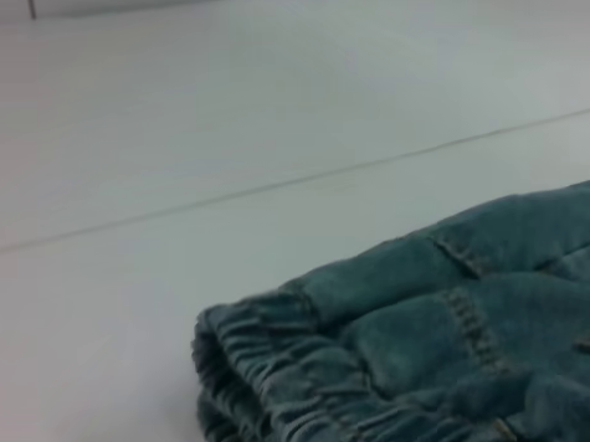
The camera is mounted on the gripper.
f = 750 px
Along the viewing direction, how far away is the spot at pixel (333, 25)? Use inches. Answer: About 33.9 in.
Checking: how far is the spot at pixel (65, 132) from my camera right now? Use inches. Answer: About 22.5 in.
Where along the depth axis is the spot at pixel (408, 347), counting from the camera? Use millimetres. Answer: About 273 mm.
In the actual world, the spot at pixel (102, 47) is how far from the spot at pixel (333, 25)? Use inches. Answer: About 10.1 in.
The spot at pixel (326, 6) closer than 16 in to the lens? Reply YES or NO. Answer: NO.
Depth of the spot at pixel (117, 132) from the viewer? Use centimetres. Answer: About 56.8 cm.
